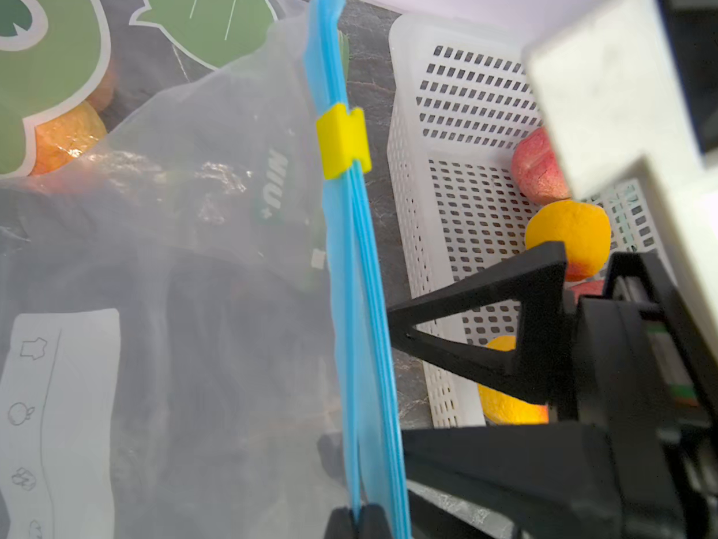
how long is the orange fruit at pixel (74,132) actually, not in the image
1.8 in
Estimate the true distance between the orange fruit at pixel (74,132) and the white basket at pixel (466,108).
13.0 in
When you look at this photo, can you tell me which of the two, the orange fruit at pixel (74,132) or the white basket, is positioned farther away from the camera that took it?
The white basket
